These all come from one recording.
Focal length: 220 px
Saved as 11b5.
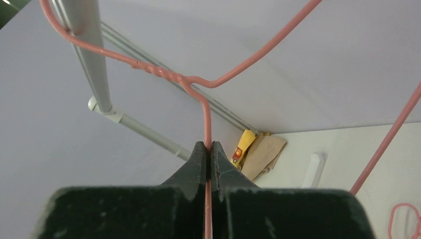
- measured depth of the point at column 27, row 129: 25.1 inches
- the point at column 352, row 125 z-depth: 23.1 inches
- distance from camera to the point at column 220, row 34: 20.5 inches
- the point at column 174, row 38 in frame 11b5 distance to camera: 24.6 inches
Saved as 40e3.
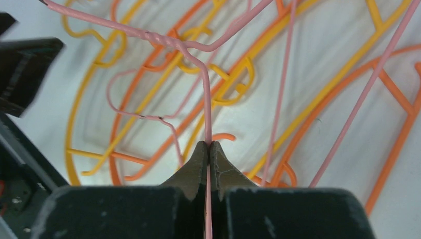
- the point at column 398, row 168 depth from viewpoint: 8.6 inches
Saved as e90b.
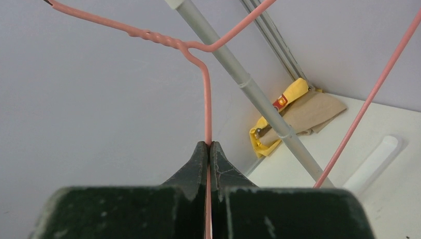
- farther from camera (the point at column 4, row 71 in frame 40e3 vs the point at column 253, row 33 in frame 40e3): The point at column 253, row 33 in frame 40e3
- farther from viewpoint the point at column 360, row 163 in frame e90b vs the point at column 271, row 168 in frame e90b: The point at column 271, row 168 in frame e90b
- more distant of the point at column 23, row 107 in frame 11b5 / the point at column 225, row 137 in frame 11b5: The point at column 225, row 137 in frame 11b5
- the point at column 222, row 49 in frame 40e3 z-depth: 10.7 inches
